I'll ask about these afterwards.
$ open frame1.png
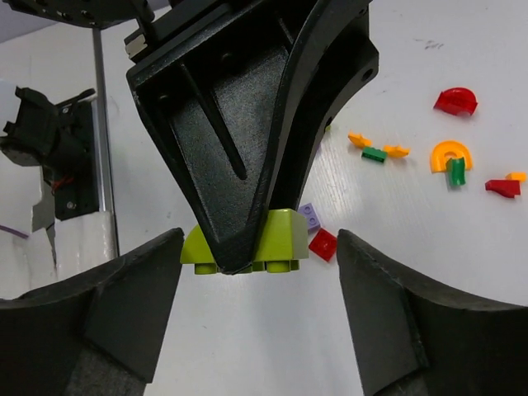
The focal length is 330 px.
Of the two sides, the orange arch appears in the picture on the right.
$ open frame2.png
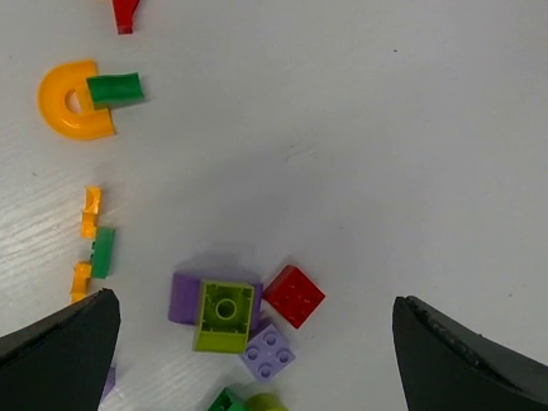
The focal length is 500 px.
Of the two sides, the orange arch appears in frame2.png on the left.
